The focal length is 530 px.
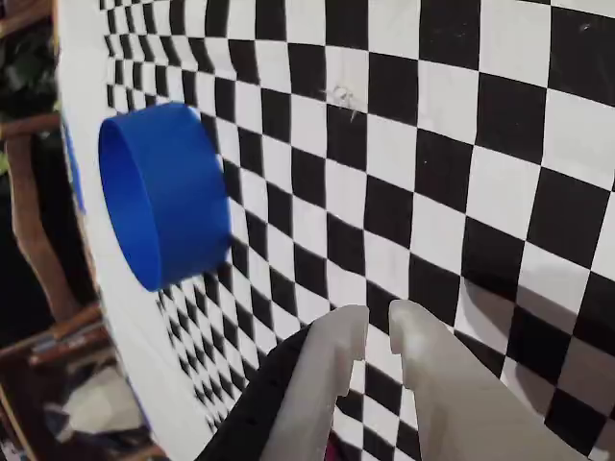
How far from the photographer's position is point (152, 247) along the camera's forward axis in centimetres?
31.1

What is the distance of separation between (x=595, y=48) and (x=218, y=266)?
23.8cm

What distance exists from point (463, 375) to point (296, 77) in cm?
12.9

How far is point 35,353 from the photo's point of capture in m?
1.079

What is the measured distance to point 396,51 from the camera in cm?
14.2

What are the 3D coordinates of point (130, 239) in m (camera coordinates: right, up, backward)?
(-0.136, -0.008, -0.308)

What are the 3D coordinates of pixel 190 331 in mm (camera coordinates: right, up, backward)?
(-114, -77, -368)

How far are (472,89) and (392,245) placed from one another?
0.201 ft

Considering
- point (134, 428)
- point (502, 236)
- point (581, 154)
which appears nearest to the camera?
point (581, 154)

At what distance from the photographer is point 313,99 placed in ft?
0.581

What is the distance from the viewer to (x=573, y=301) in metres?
0.124

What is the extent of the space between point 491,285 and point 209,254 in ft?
0.530

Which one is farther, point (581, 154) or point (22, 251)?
point (22, 251)

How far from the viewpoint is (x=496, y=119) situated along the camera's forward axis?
0.412 feet

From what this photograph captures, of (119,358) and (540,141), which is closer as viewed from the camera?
(540,141)

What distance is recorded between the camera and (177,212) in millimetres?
235

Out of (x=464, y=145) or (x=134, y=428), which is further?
(x=134, y=428)

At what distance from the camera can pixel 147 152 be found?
23.0 cm

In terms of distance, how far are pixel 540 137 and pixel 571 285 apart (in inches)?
1.51

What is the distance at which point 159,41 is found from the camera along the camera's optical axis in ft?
0.850

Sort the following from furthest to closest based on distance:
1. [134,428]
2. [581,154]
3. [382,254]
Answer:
[134,428] > [382,254] > [581,154]

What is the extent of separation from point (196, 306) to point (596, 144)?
0.950ft

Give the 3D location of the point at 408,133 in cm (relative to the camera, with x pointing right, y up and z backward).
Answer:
(1.8, 2.7, -15.0)
